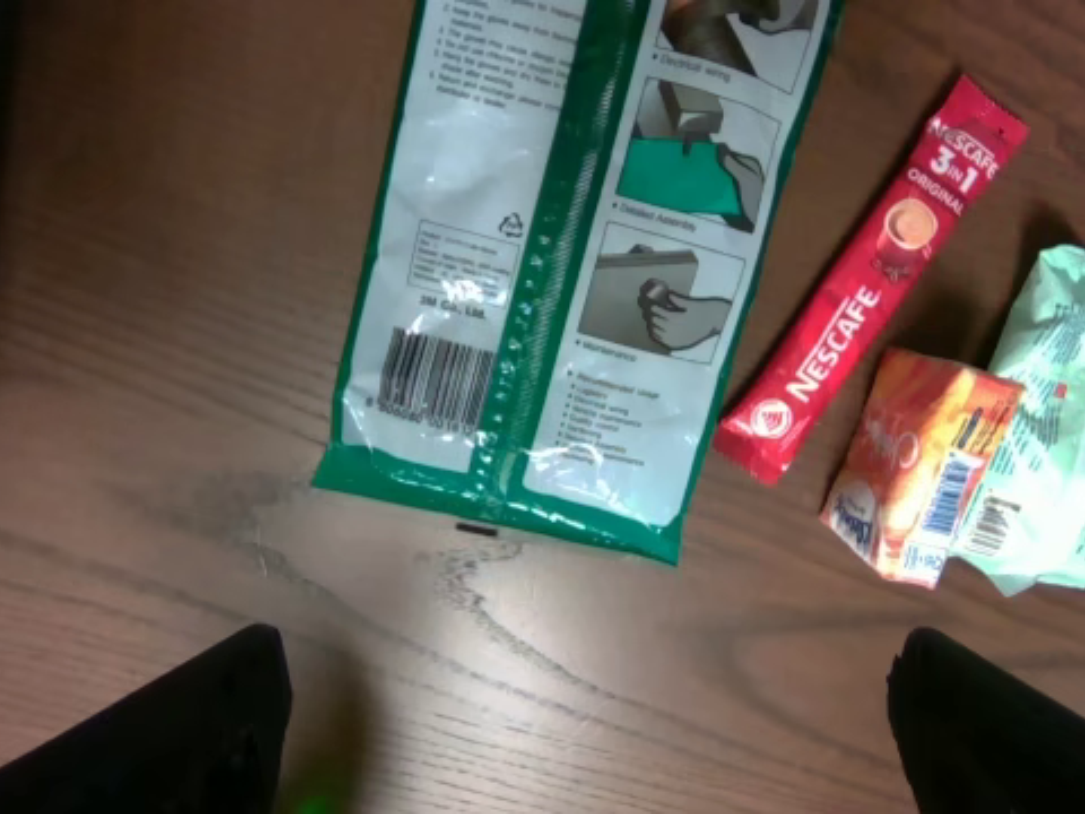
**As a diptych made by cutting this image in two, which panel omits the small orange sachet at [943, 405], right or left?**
left

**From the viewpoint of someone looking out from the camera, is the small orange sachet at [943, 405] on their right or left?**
right

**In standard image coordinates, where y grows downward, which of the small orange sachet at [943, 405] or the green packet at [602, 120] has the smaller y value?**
the green packet

